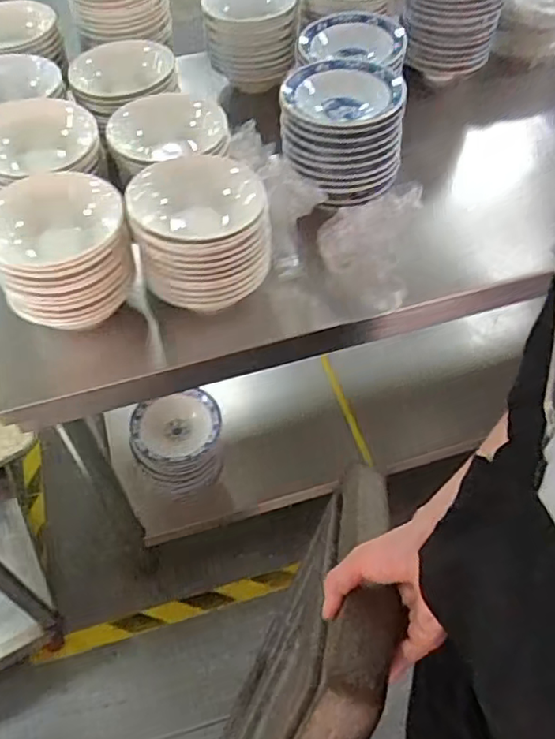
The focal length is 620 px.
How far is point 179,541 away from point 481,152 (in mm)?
1099

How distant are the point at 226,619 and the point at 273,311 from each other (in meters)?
0.82

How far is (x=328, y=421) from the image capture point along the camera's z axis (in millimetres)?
1479

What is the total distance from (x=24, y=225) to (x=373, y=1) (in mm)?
763

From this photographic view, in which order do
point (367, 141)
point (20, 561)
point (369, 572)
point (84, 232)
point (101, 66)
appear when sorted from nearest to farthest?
point (369, 572)
point (84, 232)
point (367, 141)
point (101, 66)
point (20, 561)

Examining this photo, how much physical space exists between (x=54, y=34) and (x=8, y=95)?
0.15 metres

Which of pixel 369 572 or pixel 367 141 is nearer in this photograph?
pixel 369 572

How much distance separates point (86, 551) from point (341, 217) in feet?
3.47

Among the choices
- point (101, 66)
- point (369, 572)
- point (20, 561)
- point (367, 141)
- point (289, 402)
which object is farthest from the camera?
point (289, 402)

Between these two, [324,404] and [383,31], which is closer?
[383,31]

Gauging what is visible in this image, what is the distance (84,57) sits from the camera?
101.8 cm

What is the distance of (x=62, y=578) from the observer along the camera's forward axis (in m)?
1.51

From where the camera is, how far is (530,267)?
90.6 cm

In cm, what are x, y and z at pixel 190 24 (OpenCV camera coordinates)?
(-29.8, -118.3, 208.4)

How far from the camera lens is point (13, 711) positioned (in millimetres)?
1382

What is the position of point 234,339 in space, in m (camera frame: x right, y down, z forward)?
(-0.060, -0.041, 0.854)

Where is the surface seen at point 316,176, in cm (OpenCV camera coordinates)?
(5.6, -28.0, 89.2)

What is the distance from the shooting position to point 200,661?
133.7 cm

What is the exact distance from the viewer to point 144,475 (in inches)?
52.10

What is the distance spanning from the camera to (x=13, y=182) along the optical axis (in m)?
0.79

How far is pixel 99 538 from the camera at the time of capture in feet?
4.91

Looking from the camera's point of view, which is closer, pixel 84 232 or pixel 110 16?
pixel 84 232

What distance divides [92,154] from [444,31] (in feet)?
2.43
